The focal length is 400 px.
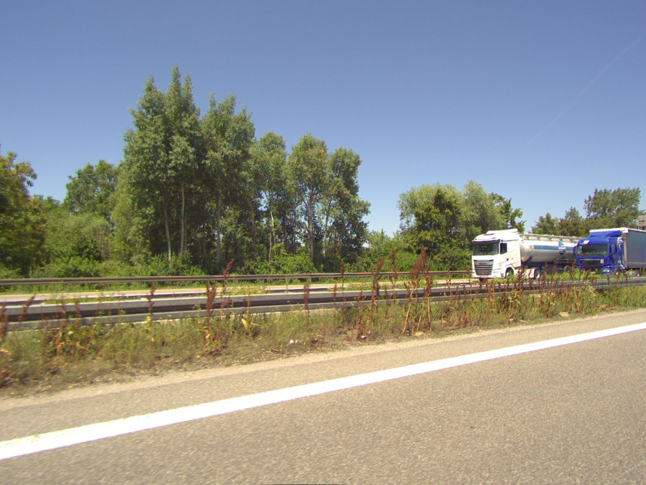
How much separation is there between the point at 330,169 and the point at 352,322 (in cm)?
2980

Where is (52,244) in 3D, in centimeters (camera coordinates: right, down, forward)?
(-1711, 11, 2439)

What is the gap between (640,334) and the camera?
25.4 ft

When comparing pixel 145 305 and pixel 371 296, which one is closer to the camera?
pixel 145 305

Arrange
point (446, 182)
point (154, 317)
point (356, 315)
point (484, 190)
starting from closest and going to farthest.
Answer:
point (154, 317) → point (356, 315) → point (484, 190) → point (446, 182)

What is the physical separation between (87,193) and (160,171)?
136 ft

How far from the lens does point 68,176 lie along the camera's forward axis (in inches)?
2289

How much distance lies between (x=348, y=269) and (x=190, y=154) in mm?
17055

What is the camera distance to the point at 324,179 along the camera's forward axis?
33.5 m

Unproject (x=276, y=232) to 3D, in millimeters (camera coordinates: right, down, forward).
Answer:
(-4623, -979, 39124)

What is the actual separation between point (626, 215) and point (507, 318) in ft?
227

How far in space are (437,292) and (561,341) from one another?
2708 mm

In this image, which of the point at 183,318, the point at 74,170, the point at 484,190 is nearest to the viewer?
the point at 183,318

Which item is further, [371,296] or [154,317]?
[371,296]

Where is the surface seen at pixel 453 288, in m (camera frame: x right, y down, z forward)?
(2.66, 0.91, 8.27)

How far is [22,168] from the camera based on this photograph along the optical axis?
23913 millimetres

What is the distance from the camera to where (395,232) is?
4777 cm

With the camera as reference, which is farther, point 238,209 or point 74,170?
point 74,170

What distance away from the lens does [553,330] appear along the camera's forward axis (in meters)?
7.87

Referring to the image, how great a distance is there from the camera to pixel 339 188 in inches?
1363

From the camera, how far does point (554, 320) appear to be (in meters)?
8.96

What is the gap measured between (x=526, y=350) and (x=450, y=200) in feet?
128

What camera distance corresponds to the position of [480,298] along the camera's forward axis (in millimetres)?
10586
